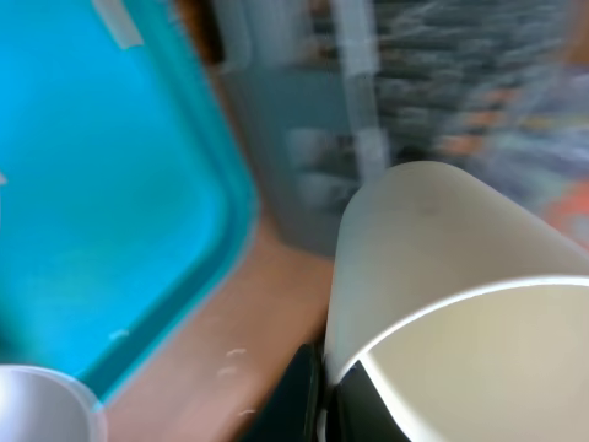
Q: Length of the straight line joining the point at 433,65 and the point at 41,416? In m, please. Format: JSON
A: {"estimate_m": 0.380}
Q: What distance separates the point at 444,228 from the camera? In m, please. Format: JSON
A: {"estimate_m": 0.087}
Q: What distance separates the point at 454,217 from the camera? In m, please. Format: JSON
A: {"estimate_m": 0.091}
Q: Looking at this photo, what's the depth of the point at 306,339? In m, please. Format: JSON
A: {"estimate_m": 0.406}
